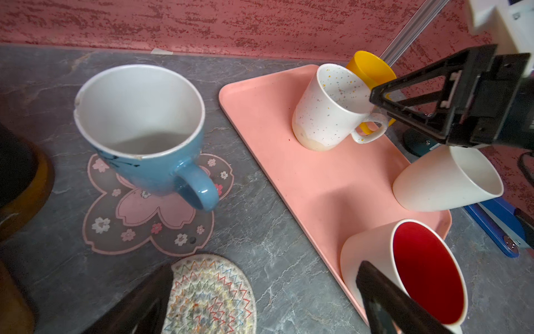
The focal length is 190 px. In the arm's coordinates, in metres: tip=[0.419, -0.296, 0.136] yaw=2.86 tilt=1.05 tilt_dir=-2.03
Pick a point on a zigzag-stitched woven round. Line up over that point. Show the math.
Zigzag-stitched woven round: at (212, 302)
Going straight down, the gripper lands at: (229, 283)
Gap right in the image: about -0.016 m
Gap up in the image: about -0.014 m
Image right, in the arm's axes = (cos(yaw), sin(yaw)) = (cos(2.86), sin(2.86)) = (-0.961, 0.278)
Image up, in the arm's axes = (-sin(yaw), cos(yaw)) = (-0.278, -0.961)
Move = gap right * image right + gap up * image up = -0.016 * (-0.961, 0.278) + (-0.014) * (-0.278, -0.961) = (0.019, 0.009) m
Target = tip + move = (0.419, -0.296) + (0.019, 0.009) = (0.438, -0.287) m
Length of the move = sqrt(0.019^2 + 0.009^2) = 0.021 m
Already lined up (within 0.02 m)? 0.021 >= 0.02, so no
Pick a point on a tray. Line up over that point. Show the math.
Tray: at (332, 186)
Going straight down, the gripper lands at: (229, 283)
Gap right in the image: about 0.148 m
Gap up in the image: about 0.121 m
Image right, in the arm's axes = (cos(yaw), sin(yaw)) = (cos(2.86), sin(2.86)) = (-0.961, 0.278)
Image up, in the arm's axes = (-sin(yaw), cos(yaw)) = (-0.278, -0.961)
Move = gap right * image right + gap up * image up = 0.148 * (-0.961, 0.278) + 0.121 * (-0.278, -0.961) = (-0.176, -0.075) m
Target = tip + move = (0.419, -0.296) + (-0.176, -0.075) = (0.243, -0.371) m
Length of the move = sqrt((-0.176)^2 + (-0.075)^2) = 0.191 m
Already lined up (within 0.02 m)? 0.191 >= 0.02, so no
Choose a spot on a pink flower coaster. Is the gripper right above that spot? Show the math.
Pink flower coaster: at (130, 217)
Going straight down, the gripper lands at: (229, 283)
Gap right in the image: about -0.105 m
Gap up in the image: about 0.055 m
Image right, in the arm's axes = (cos(yaw), sin(yaw)) = (cos(2.86), sin(2.86)) = (-0.961, 0.278)
Image up, in the arm's axes = (-sin(yaw), cos(yaw)) = (-0.278, -0.961)
Move = gap right * image right + gap up * image up = -0.105 * (-0.961, 0.278) + 0.055 * (-0.278, -0.961) = (0.086, -0.082) m
Target = tip + move = (0.419, -0.296) + (0.086, -0.082) = (0.505, -0.378) m
Length of the move = sqrt(0.086^2 + (-0.082)^2) = 0.119 m
Lined up (within 0.02 m)? 0.119 >= 0.02, so no
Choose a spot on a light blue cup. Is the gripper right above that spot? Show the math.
Light blue cup: at (140, 112)
Going straight down, the gripper lands at: (229, 283)
Gap right in the image: about -0.103 m
Gap up in the image: about 0.124 m
Image right, in the arm's axes = (cos(yaw), sin(yaw)) = (cos(2.86), sin(2.86)) = (-0.961, 0.278)
Image up, in the arm's axes = (-sin(yaw), cos(yaw)) = (-0.278, -0.961)
Move = gap right * image right + gap up * image up = -0.103 * (-0.961, 0.278) + 0.124 * (-0.278, -0.961) = (0.065, -0.148) m
Target = tip + move = (0.419, -0.296) + (0.065, -0.148) = (0.484, -0.444) m
Length of the move = sqrt(0.065^2 + (-0.148)^2) = 0.162 m
Lined up (within 0.02 m)? 0.162 >= 0.02, so no
